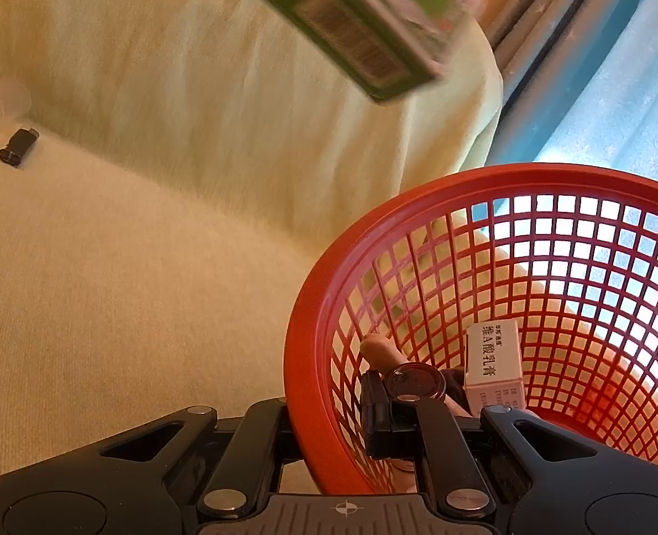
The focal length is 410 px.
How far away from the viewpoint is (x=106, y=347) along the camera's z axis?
0.259 metres

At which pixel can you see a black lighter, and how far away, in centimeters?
(18, 147), 35.8 centimeters

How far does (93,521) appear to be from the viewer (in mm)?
48

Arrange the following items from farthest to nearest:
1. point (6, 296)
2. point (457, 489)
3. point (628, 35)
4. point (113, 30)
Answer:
1. point (628, 35)
2. point (113, 30)
3. point (6, 296)
4. point (457, 489)

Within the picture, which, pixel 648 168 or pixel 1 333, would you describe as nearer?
pixel 1 333

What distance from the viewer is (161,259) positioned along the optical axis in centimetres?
39.7

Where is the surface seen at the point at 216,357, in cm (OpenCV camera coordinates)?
(-9.3, 7.2, 32.7)

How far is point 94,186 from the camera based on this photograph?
42.5cm

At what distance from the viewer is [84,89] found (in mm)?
430

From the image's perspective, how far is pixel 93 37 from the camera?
15.99 inches

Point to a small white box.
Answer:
(494,361)

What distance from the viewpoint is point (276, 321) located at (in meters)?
0.437

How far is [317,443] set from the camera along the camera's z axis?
0.089m

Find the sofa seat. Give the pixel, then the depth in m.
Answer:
[98, 313], 0.280 m

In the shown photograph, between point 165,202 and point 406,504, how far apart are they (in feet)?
1.675

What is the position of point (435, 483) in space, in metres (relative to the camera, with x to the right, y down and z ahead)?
(0.018, 0.037, 0.063)

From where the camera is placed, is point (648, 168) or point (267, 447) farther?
point (648, 168)

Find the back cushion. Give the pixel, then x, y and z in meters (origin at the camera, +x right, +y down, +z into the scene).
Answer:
[181, 92], at (-0.189, -0.227, 0.475)

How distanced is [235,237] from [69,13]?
0.402 metres

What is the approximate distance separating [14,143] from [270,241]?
1.267 ft

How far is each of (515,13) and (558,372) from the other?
0.736 m
